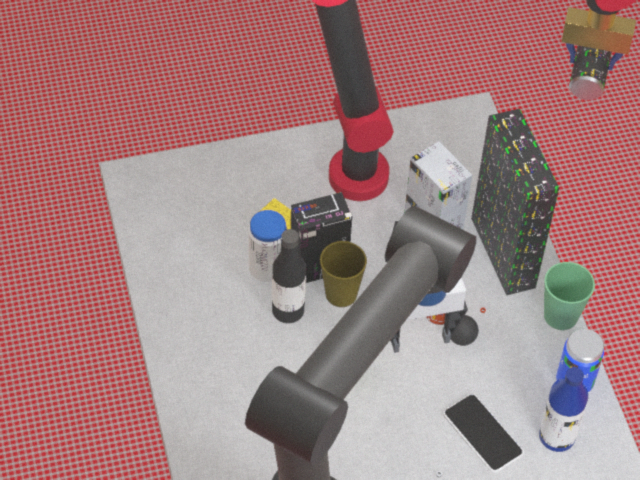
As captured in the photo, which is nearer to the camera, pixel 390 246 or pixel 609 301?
pixel 390 246

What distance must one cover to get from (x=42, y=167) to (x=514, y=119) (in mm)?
1835

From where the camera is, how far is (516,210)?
294.6 centimetres

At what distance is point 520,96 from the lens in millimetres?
4644

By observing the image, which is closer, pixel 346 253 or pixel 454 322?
pixel 454 322

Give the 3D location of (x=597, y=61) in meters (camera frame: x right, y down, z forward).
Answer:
(0.520, -0.335, 3.147)

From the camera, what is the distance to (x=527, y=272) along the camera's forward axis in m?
3.074

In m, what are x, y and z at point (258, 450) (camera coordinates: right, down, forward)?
(-0.107, 0.365, 2.914)

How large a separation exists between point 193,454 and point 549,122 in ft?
6.596

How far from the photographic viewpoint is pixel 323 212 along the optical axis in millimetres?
3001

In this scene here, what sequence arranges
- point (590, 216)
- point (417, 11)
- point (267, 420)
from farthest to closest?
1. point (417, 11)
2. point (590, 216)
3. point (267, 420)

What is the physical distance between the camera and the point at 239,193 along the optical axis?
10.635 feet

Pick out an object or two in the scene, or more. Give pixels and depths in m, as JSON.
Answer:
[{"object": "box", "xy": [439, 184], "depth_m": 3.048}]

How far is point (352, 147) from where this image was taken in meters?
3.105

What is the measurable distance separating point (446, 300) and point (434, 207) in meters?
0.350

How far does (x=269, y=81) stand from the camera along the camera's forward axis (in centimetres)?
465.0

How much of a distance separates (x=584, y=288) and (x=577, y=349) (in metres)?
0.176

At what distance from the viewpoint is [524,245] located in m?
2.996
